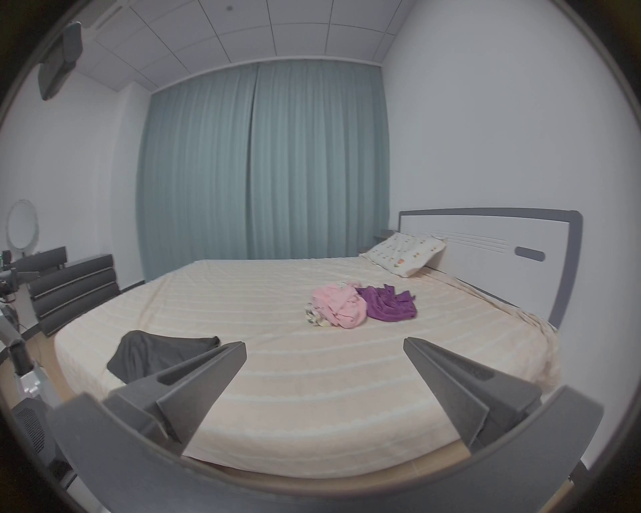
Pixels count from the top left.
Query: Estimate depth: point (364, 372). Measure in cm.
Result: 36.9cm
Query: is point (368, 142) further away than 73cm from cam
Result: yes
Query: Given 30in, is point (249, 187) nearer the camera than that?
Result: no
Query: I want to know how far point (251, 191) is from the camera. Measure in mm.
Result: 1754mm
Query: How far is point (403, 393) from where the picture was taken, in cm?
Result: 29.5cm
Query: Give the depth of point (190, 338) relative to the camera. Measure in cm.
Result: 44.6cm
